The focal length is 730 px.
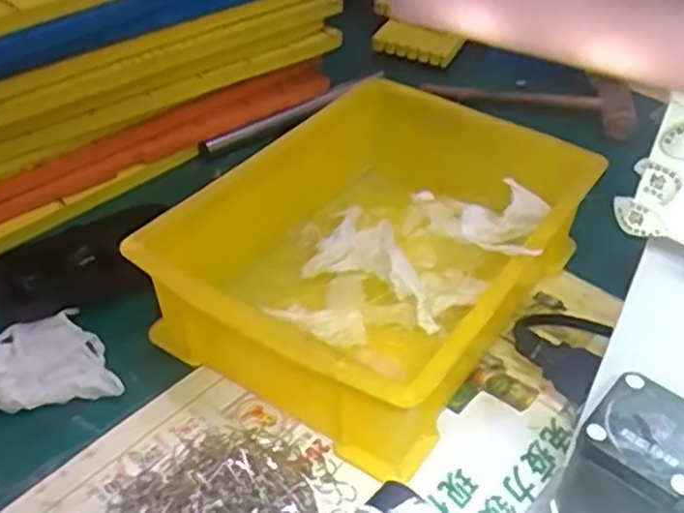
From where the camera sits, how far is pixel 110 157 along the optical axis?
0.521m

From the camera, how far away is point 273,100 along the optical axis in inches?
23.35

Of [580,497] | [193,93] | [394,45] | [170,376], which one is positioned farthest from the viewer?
[394,45]

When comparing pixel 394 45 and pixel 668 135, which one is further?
pixel 394 45

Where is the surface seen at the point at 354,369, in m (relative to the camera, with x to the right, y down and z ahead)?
(0.006, 0.050, 0.323)

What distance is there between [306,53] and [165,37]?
0.129 m

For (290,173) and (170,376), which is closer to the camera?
(170,376)

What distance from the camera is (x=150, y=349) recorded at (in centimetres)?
41.7

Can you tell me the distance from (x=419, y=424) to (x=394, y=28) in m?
0.465

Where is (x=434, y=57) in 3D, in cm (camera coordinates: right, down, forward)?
(8.8, -18.8, 69.0)

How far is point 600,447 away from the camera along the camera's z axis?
251mm

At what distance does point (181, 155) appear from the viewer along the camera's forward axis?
21.86 inches

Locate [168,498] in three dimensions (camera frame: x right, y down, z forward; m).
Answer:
(-0.079, 0.111, 0.339)

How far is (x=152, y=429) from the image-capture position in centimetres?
38.0

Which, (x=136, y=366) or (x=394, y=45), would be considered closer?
(x=136, y=366)

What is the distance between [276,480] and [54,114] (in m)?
0.277

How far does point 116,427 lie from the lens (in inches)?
14.91

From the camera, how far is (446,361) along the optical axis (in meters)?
0.325

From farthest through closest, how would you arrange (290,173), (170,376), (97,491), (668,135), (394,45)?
(394,45)
(290,173)
(170,376)
(97,491)
(668,135)

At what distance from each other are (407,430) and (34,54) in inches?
12.12

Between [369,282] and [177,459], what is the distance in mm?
145

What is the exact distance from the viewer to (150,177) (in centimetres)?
54.2

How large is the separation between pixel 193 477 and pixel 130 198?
0.248m
